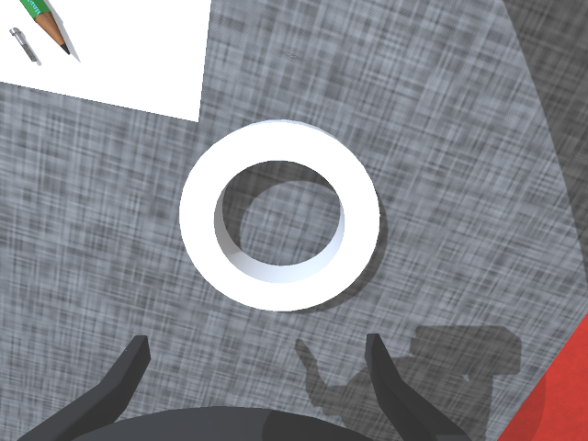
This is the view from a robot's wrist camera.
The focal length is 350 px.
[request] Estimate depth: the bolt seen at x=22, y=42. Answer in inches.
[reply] 7.5 in
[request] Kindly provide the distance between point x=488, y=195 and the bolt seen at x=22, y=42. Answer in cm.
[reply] 28.3 cm
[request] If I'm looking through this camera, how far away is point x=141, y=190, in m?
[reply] 0.222 m
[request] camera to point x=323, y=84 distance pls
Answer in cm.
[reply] 20.0 cm
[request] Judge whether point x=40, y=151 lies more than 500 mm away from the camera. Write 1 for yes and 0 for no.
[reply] 0
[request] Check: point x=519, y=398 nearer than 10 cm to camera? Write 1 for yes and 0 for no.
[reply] 0
